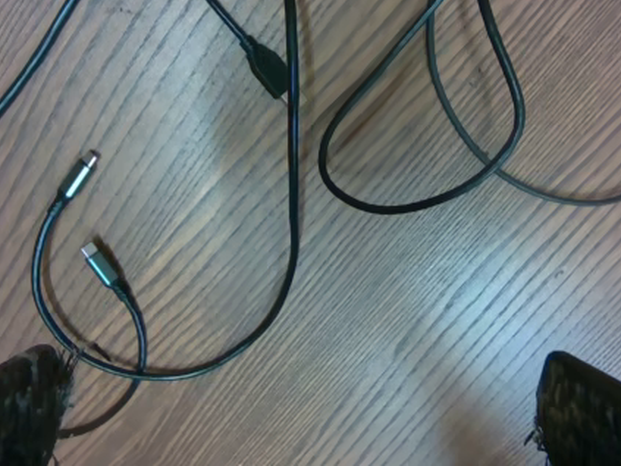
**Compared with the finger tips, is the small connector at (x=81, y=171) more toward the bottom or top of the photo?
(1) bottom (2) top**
(2) top

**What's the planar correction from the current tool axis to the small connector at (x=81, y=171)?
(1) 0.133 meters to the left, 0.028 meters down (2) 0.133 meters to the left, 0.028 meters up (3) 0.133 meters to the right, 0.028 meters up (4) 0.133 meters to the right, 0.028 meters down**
(1) 0.133 meters to the left, 0.028 meters down

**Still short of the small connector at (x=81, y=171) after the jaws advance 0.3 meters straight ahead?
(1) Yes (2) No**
(2) No

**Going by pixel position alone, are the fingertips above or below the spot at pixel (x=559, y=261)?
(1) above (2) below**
(2) below

